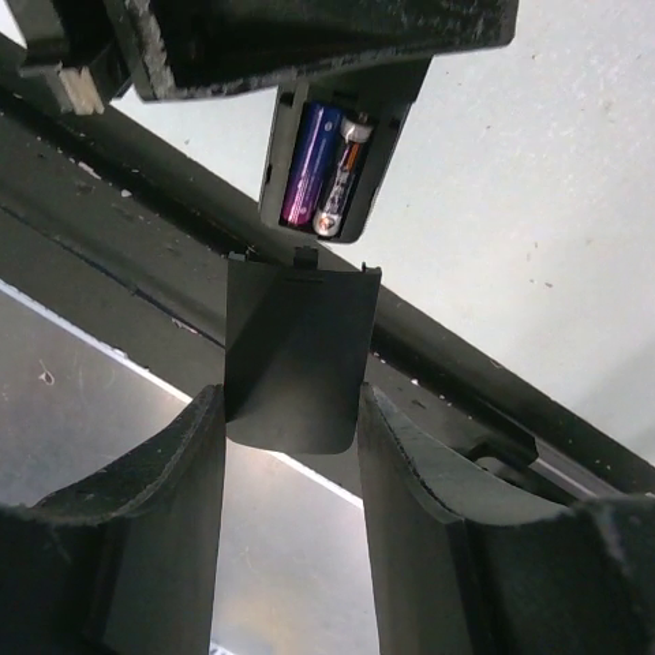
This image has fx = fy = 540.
Question: Please estimate the real-world length of the battery @ (317, 135), taking its longest visible dimension. A rough figure will do.
Answer: 3 centimeters

Question: What distance separates the battery @ (317, 135) from the camera? A rough figure will do.
Answer: 13 centimeters

